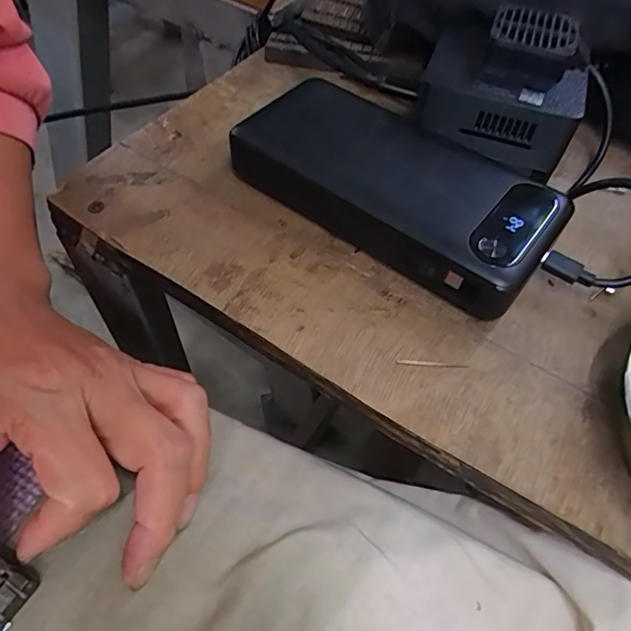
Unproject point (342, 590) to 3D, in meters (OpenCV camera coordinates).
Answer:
(0.010, 0.099, 0.183)

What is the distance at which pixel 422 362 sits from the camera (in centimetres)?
20.8

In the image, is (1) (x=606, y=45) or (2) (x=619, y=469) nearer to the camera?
(2) (x=619, y=469)

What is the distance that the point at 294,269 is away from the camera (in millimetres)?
235

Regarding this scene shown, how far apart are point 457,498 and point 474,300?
96mm

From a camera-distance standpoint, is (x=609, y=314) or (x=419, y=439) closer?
(x=419, y=439)

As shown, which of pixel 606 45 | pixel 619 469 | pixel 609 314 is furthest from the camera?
pixel 606 45

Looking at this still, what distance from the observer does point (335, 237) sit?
246 millimetres

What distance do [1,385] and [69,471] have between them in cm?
3.6

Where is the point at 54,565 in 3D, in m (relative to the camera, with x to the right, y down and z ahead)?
(-0.095, 0.091, 0.185)

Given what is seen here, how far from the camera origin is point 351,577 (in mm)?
186

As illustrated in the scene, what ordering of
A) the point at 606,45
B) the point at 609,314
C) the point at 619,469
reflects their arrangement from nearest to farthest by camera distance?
1. the point at 619,469
2. the point at 609,314
3. the point at 606,45

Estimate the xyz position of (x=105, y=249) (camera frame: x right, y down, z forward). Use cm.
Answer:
(-10.2, -3.2, 24.9)

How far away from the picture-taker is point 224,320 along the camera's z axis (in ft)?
0.743

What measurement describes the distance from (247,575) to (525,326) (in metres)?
0.151

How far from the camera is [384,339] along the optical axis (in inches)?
8.43

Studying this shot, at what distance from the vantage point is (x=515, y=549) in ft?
0.689

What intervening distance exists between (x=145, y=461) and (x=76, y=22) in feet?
2.322

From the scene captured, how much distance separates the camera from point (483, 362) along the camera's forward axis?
0.686 feet

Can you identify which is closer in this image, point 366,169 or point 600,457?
point 600,457

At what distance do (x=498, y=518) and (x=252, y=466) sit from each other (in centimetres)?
10.8

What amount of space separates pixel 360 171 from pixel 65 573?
0.662 ft

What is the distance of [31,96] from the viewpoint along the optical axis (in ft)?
0.907
